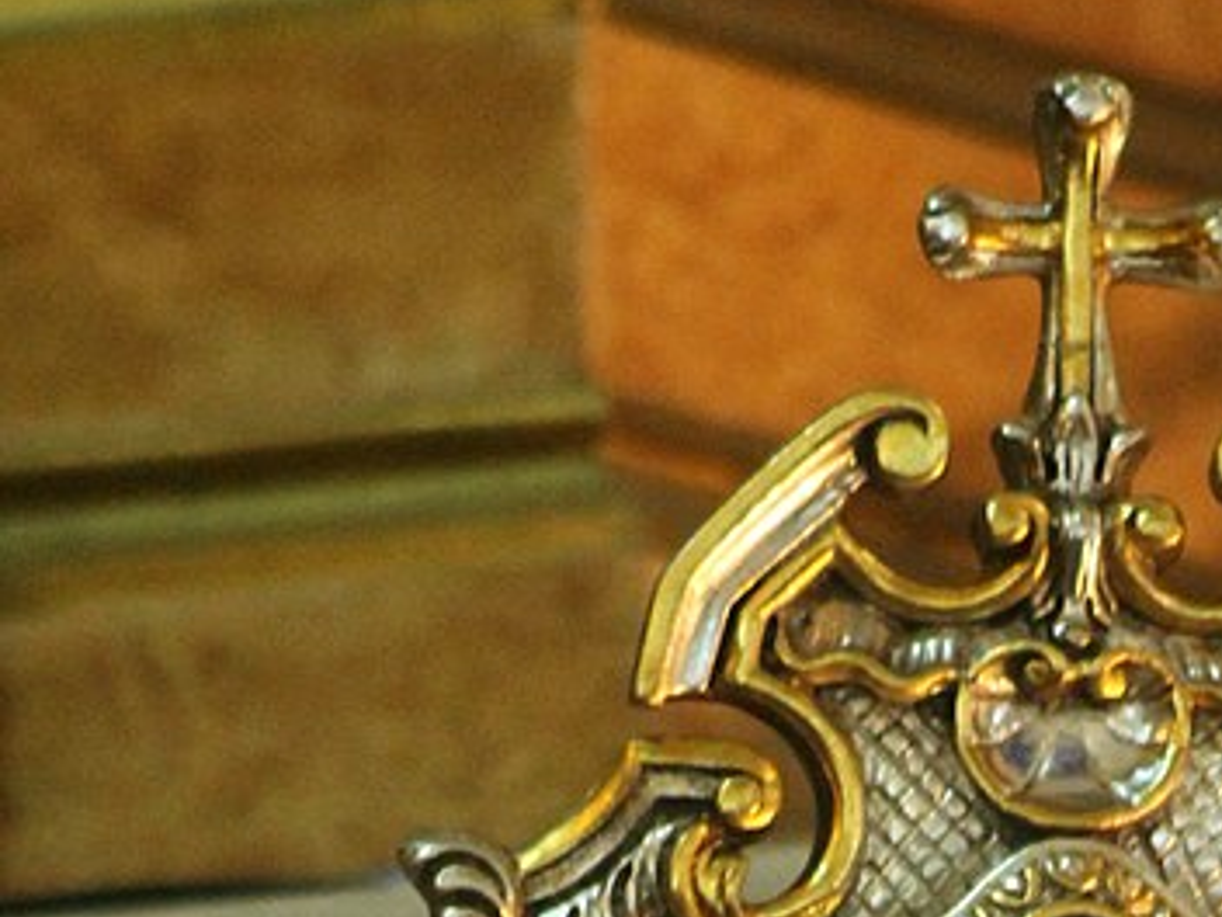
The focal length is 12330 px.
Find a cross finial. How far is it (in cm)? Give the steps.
Position in the image: (1081, 272)
Opposite edges: (1064, 488), (1088, 74)
Apparent span = √((1088 - 1064)² + (488 - 74)²) = 415 px
Physical span ≈ 8.9 cm
Distance from the camera = focal length × physical span / apparent span = 12330 × 8.9 / 415 = 264.4 cm
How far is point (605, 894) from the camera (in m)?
2.604
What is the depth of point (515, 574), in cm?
325.8
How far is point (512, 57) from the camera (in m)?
3.290
